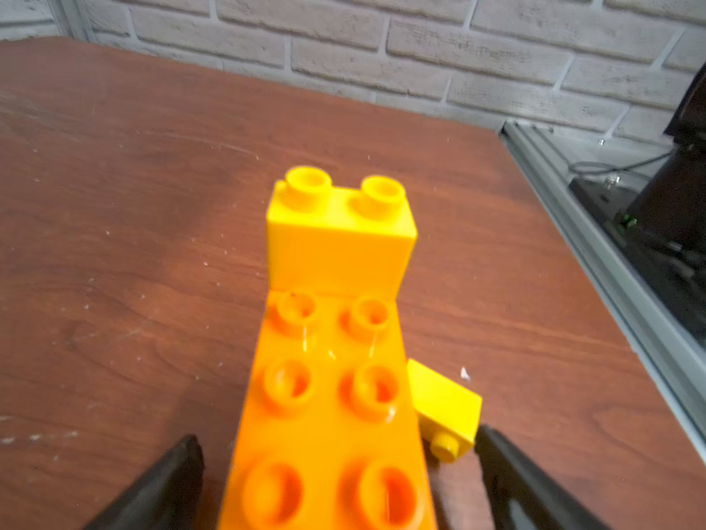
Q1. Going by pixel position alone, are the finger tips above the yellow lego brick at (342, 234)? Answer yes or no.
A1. No.

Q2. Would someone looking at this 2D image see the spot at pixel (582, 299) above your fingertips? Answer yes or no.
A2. Yes.

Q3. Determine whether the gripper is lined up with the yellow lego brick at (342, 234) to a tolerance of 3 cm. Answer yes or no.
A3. No.

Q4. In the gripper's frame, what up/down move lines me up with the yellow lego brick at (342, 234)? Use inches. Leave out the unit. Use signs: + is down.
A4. -2.5

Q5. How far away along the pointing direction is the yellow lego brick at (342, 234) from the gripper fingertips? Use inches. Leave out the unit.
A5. 0.3

